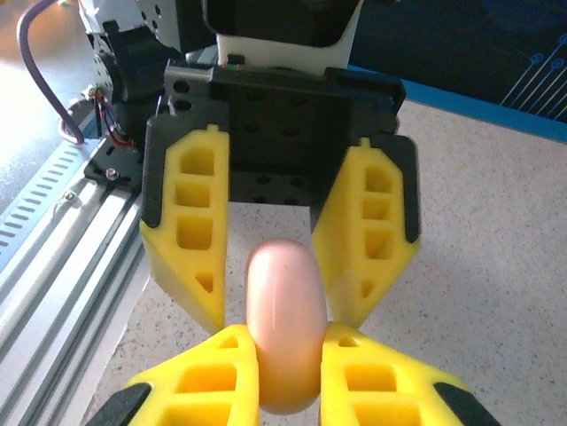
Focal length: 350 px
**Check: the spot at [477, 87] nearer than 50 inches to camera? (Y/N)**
Y.

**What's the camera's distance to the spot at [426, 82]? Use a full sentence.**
The spot at [426, 82] sits 26.4 inches from the camera.

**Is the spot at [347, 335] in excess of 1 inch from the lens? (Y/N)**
Y.

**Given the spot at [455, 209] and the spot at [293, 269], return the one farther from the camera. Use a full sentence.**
In terms of distance to the camera, between the spot at [455, 209] and the spot at [293, 269] the larger belongs to the spot at [455, 209].

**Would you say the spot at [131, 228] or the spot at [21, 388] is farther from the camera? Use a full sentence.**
Between the spot at [131, 228] and the spot at [21, 388], the greater distance from the camera belongs to the spot at [131, 228].

